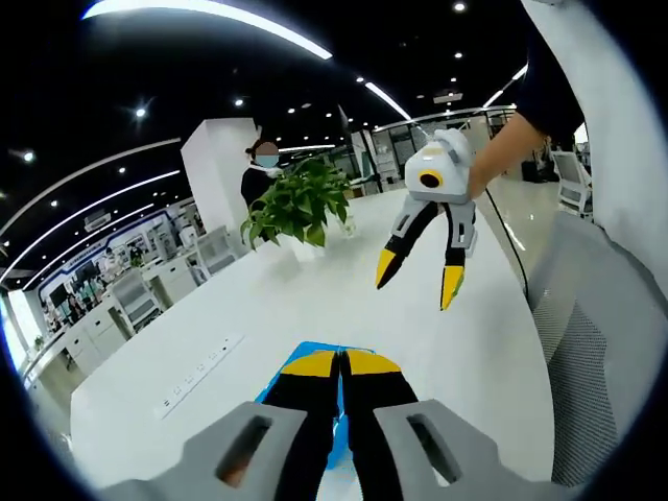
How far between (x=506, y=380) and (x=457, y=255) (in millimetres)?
179

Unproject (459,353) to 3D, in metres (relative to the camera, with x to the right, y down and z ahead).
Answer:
(0.171, 0.145, 0.253)

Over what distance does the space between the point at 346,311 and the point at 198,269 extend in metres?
2.486

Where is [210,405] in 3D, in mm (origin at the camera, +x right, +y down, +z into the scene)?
(-220, 266, 260)

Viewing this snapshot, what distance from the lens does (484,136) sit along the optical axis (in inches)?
169.94

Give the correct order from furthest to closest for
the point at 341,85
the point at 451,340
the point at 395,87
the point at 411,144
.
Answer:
the point at 411,144
the point at 395,87
the point at 341,85
the point at 451,340

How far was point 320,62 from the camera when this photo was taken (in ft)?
8.149

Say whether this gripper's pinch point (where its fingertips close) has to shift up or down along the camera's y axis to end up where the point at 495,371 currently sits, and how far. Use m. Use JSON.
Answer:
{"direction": "down", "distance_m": 0.096}

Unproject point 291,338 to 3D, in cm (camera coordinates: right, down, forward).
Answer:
(-9.2, 17.3, 40.4)

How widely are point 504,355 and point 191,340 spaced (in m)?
0.686

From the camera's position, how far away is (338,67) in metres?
2.727

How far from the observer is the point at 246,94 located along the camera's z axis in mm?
2693

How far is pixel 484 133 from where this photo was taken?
168.61 inches

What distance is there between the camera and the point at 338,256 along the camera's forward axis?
74.2 cm

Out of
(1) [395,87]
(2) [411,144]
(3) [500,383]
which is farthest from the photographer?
(2) [411,144]

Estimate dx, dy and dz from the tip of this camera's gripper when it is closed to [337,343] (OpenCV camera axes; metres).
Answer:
(-0.005, 0.103, 0.243)

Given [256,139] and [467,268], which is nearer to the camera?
[467,268]

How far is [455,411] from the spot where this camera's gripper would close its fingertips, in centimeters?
19.2

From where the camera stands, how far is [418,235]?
278mm

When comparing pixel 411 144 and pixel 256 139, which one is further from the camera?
pixel 411 144

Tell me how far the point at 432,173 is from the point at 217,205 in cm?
340.9

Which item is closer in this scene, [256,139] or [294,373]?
[294,373]

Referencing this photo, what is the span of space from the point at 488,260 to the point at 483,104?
6.464m

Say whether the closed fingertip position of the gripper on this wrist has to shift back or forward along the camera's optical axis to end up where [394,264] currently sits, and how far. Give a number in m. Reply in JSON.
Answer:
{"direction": "forward", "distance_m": 0.150}

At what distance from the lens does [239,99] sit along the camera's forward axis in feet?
8.964

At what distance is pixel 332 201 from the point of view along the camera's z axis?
680 millimetres

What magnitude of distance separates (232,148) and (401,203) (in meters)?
2.978
